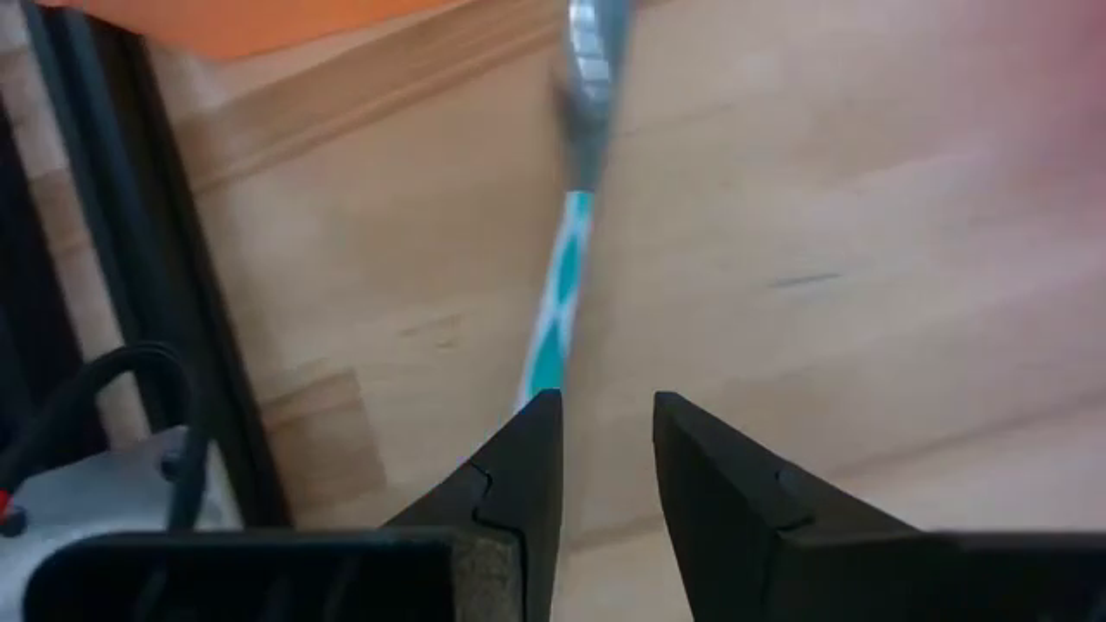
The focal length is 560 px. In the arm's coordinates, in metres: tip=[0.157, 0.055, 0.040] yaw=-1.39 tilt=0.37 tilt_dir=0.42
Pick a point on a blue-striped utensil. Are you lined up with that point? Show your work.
Blue-striped utensil: pixel (562, 294)
Going straight down, the gripper lands at: (610, 383)
Error right in the image ≈ -0.014 m
Error up in the image ≈ 0.026 m
Image right, in the arm's axes = (cos(yaw), sin(yaw)) = (cos(-1.39), sin(-1.39)) = (0.180, -0.984)
Image up, in the arm's axes = (-sin(yaw), cos(yaw)) = (0.984, 0.180)
Move = error right × image right + error up × image up = -0.014 × (0.180, -0.984) + 0.026 × (0.984, 0.180) = (0.023, 0.018) m
New position = tip + move = (0.157, 0.055) + (0.023, 0.018) = (0.180, 0.073) m
Length of the move = √(0.023² + 0.018²) = 0.029 m
Lined up (within 0.02 m)? 0.029 ≥ 0.02, so no
